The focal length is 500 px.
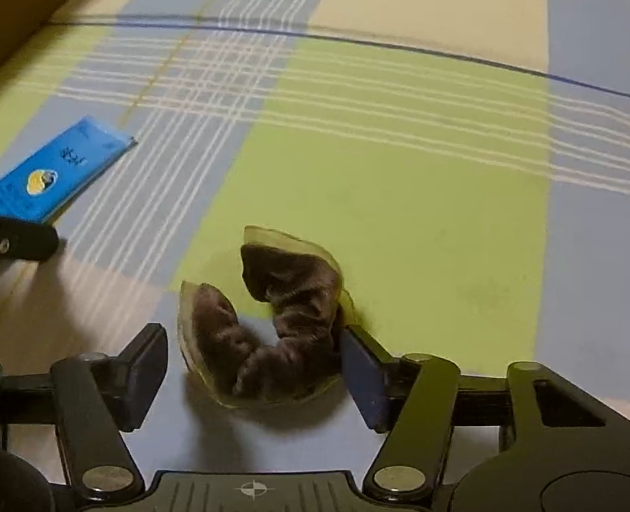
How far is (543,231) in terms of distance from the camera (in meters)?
0.196

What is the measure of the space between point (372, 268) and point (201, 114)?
12.3cm

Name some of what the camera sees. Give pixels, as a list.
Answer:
- brown scrunchie (273, 335)

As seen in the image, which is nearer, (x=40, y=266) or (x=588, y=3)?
(x=40, y=266)

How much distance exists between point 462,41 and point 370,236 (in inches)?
5.48

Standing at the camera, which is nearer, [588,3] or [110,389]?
[110,389]

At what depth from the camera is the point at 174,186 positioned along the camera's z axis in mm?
223

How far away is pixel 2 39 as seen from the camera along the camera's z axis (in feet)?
0.928

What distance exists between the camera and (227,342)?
0.126 m

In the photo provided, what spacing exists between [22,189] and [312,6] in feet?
0.664

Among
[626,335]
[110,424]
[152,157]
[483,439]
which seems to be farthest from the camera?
[152,157]

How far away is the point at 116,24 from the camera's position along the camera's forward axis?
299 mm

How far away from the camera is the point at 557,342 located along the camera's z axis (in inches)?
6.80

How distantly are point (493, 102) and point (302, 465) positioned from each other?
19.0cm

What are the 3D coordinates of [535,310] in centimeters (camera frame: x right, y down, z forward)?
(8.6, 2.2, 18.0)

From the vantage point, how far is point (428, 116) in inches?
9.11

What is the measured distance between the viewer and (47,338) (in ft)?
0.619

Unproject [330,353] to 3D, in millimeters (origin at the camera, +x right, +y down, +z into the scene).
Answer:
(4, 27, 136)
